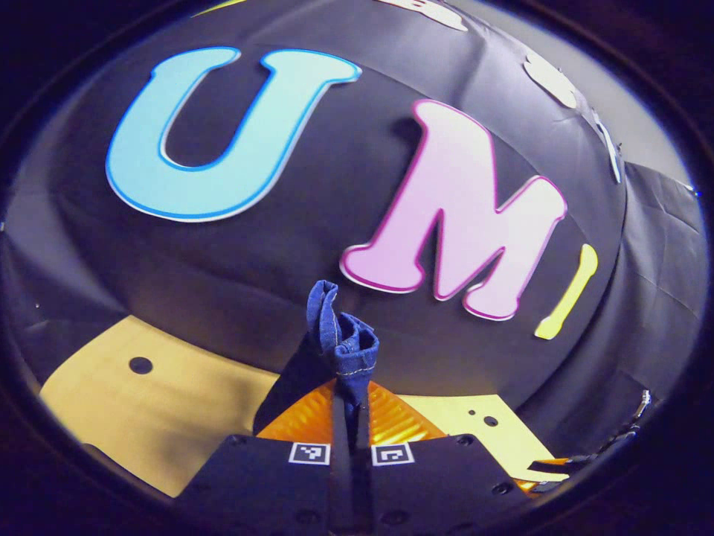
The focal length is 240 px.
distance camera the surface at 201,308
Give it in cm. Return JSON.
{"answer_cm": 33.8}
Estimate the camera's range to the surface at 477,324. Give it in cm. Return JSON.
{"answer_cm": 39.0}
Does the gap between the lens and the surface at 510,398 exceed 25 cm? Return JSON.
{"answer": true}
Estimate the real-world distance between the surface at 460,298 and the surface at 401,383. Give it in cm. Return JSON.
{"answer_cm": 27.4}
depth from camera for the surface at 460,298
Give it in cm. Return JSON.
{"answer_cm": 35.6}
